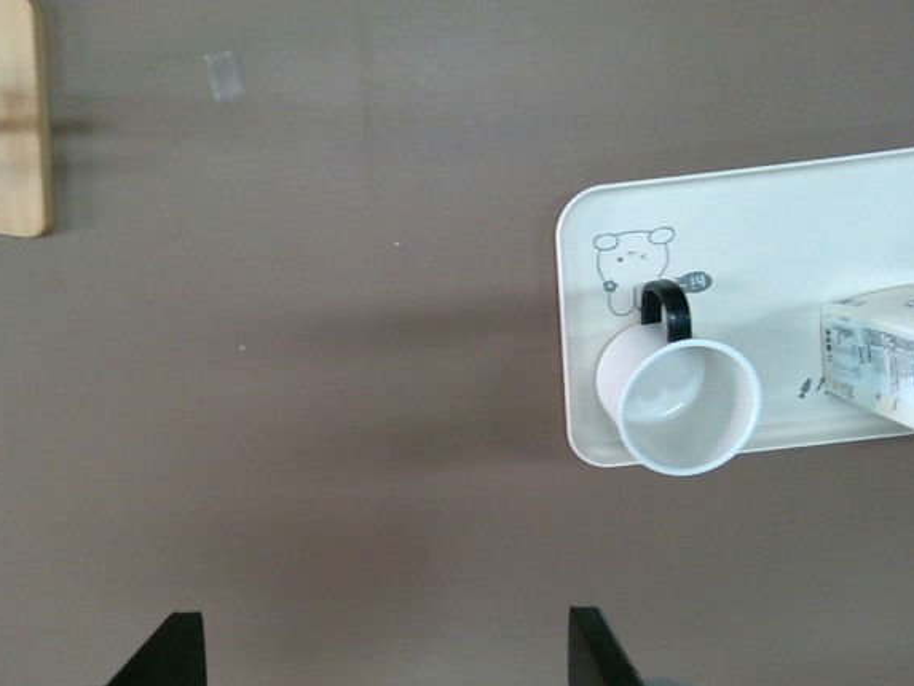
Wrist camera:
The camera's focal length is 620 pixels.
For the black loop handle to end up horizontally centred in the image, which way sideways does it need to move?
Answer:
left
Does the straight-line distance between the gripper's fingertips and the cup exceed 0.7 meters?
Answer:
No.
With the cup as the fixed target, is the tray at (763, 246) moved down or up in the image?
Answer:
down
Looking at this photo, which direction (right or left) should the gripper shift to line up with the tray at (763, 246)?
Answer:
right
